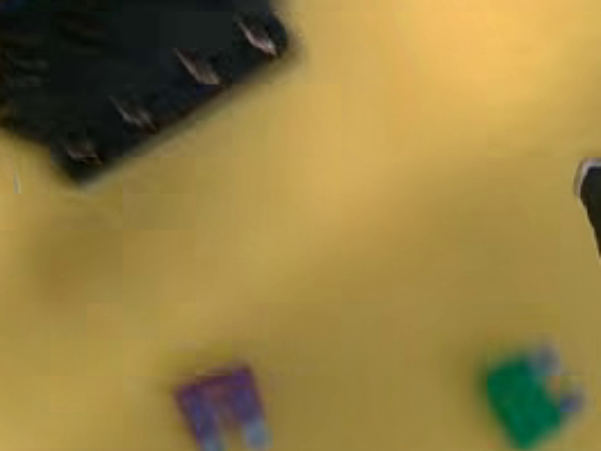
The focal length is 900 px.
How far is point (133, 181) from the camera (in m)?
0.208
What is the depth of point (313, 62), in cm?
20.9
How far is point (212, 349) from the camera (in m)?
0.198
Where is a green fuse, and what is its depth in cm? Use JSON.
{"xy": [531, 399], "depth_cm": 18.2}
